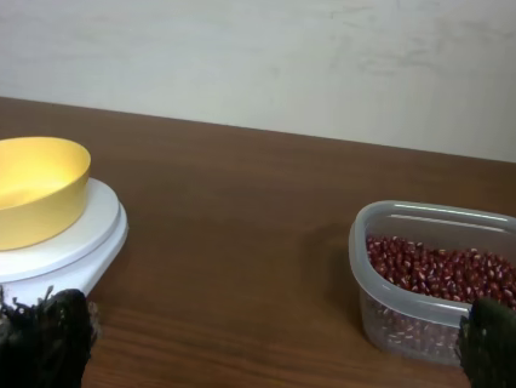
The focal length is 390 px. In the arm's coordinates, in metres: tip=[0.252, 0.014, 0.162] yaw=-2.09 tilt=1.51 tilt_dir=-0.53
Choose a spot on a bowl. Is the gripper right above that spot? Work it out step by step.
Bowl: pixel (0, 192)
Going straight down, the gripper lands: below the picture
Gap right in the picture ≈ -0.247 m
Gap up in the picture ≈ 0.233 m
Picture right, in the arm's axes = (cos(yaw), sin(yaw)) = (cos(-2.09), sin(-2.09)) = (-0.496, -0.868)
Picture up, in the arm's axes = (-sin(yaw), cos(yaw)) = (0.868, -0.496)
Move = gap right × picture right + gap up × picture up = -0.247 × (-0.496, -0.868) + 0.233 × (0.868, -0.496) = (0.325, 0.099) m
Target = tip + move = (0.252, 0.014) + (0.325, 0.099) = (0.577, 0.113) m
Length of the move = √(0.325² + 0.099²) = 0.340 m
Lined up (within 0.02 m)? 0.340 ≥ 0.02, so no
